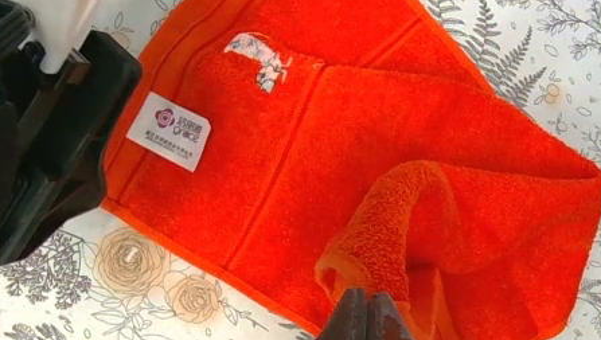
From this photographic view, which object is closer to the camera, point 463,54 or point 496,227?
point 496,227

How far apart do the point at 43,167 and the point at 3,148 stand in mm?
102

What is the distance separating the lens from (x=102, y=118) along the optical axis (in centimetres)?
22.7

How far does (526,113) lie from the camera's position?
0.362m

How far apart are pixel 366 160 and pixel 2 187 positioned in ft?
0.784

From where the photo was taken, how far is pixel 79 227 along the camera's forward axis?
0.342 m

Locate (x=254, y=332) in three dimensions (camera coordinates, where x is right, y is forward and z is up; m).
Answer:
(-0.026, 0.332, -0.093)

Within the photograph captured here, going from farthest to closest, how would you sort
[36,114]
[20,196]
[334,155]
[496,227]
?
[334,155] > [496,227] > [20,196] > [36,114]

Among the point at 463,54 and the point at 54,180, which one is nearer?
the point at 54,180

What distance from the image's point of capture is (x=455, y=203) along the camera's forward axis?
322 millimetres

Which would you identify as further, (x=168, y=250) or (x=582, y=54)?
(x=582, y=54)

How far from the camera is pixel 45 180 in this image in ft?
0.744

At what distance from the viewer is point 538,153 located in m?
0.342

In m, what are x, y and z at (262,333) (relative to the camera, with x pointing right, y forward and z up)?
(-0.021, 0.332, -0.094)

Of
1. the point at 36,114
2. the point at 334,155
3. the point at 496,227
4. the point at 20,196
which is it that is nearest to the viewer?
the point at 36,114

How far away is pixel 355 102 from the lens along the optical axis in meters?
0.353

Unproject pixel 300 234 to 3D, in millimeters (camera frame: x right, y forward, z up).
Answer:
(1, 341, -38)

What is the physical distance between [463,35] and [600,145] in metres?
0.114

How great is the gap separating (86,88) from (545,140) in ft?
0.837

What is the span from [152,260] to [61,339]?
6.5 cm

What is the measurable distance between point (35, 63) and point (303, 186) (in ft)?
0.570

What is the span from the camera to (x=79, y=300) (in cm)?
33.4

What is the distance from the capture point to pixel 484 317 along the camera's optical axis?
0.327 metres
